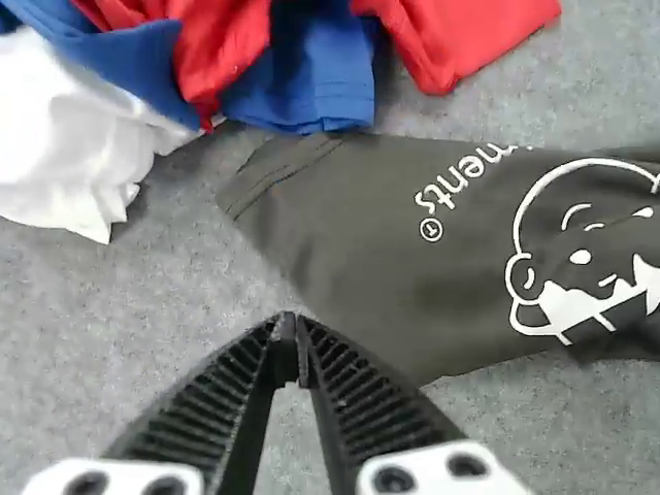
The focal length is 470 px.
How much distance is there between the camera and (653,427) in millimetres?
262

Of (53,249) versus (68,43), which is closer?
(68,43)

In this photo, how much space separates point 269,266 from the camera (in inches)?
10.57

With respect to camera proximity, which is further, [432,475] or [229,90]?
[229,90]

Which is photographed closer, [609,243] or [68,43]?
[68,43]

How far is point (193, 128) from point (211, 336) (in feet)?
0.376

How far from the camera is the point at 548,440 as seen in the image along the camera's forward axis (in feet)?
0.854

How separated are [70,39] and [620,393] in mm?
320

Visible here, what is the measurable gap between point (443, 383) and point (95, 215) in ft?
0.691

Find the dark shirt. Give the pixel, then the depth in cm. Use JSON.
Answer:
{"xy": [413, 259], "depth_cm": 26.0}

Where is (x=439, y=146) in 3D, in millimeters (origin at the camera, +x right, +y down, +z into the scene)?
(70, -56, 272)

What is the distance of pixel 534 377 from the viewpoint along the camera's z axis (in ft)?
0.864

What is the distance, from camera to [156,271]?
269 mm

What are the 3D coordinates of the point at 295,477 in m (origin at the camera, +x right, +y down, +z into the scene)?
(-0.013, 0.128, 0.258)

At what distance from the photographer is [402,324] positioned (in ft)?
0.843

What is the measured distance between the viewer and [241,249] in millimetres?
270

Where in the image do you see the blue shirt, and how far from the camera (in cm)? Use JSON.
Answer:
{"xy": [300, 72], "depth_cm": 26.6}

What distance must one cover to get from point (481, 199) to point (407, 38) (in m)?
0.095

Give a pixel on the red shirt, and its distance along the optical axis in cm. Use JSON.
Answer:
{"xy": [259, 31], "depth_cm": 22.7}

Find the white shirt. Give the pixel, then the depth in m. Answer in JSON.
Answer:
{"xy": [62, 144], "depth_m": 0.208}

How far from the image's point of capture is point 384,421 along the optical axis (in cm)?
8.8
